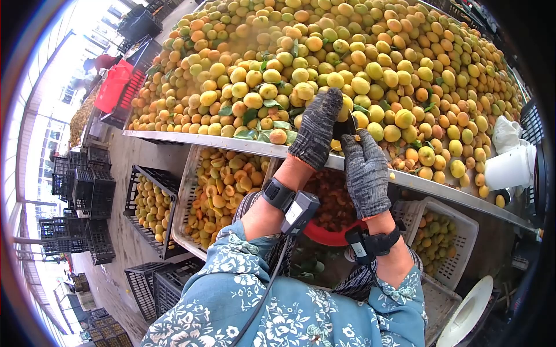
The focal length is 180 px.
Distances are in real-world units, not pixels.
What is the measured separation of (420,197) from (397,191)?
120 millimetres

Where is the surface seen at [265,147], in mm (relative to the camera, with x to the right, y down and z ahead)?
(-24, -77, 370)

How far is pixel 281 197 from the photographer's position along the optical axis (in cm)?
27.0

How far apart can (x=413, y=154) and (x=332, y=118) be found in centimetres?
24.1

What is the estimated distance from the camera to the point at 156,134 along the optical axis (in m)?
0.48

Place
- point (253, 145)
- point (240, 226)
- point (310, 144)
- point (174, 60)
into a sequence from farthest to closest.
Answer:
point (174, 60) > point (253, 145) > point (240, 226) > point (310, 144)

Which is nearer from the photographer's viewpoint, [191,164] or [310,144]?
[310,144]

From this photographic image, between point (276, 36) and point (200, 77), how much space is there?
0.27 metres

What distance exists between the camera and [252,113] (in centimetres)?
40.8

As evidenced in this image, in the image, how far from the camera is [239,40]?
456 millimetres

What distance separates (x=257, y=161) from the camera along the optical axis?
640mm

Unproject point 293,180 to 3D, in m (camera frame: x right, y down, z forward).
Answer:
(0.025, -0.005, 0.265)

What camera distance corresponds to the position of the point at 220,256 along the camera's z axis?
256 mm

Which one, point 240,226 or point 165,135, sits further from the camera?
point 165,135

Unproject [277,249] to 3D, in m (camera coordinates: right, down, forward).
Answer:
(0.002, 0.144, 0.374)

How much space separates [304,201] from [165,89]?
0.64 metres

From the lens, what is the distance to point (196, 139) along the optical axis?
42.6 centimetres

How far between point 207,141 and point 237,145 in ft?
0.31

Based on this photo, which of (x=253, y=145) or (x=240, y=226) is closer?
(x=240, y=226)

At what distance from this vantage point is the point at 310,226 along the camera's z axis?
54.6 cm

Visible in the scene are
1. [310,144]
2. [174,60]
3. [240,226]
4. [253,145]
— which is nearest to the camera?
[310,144]

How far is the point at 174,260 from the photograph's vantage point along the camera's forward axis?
37.13 inches

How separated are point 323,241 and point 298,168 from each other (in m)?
0.32
